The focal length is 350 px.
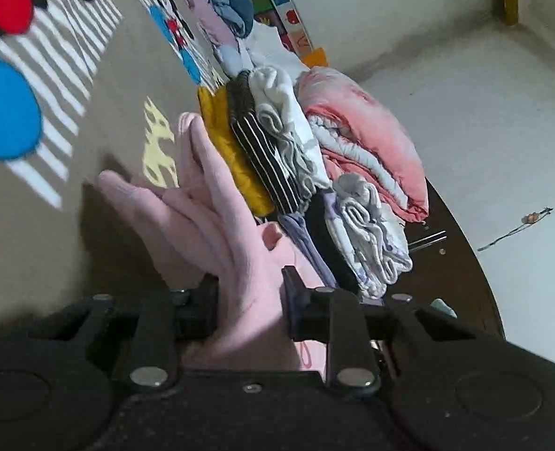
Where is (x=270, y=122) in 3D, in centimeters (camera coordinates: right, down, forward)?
(-0.9, -14.1, 46.7)

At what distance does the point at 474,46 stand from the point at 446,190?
1124 millimetres

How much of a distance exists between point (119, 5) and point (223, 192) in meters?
0.381

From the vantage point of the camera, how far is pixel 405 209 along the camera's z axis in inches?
45.95

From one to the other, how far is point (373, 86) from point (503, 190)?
995mm

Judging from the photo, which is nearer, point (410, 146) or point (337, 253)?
point (337, 253)

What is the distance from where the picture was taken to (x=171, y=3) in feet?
2.315

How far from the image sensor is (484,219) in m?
1.315

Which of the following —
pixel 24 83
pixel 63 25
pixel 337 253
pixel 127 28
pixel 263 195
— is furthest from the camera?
pixel 337 253

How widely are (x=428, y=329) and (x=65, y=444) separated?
3.35 inches

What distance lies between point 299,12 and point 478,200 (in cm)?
129.3

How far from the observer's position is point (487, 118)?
1510mm

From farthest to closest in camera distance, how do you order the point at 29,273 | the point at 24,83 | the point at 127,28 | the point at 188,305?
the point at 127,28 → the point at 24,83 → the point at 29,273 → the point at 188,305

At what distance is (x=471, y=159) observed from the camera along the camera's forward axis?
145.8 centimetres

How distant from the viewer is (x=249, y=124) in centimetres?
45.9

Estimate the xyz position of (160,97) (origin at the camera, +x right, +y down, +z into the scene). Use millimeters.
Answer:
(-141, -153, 384)

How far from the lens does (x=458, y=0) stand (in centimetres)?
168.3

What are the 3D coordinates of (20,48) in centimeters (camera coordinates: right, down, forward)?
(-16.3, -11.0, 15.6)

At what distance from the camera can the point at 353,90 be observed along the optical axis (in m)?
1.154

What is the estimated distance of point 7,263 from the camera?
115 mm

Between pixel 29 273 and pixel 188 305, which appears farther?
pixel 29 273

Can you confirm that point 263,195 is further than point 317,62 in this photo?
No

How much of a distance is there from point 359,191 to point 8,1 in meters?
0.594
